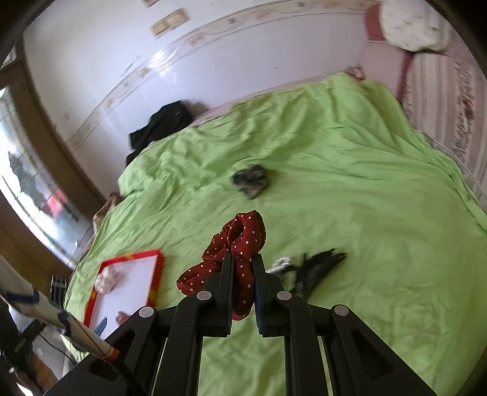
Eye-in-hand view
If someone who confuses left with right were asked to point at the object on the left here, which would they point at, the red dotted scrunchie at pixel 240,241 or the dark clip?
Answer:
the dark clip
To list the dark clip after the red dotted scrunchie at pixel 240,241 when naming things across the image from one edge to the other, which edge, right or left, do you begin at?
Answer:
left
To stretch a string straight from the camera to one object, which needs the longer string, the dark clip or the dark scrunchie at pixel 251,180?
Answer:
the dark scrunchie
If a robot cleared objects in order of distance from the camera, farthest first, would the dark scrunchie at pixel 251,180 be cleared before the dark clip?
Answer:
yes
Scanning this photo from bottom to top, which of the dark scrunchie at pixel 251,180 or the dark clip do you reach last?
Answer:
the dark scrunchie
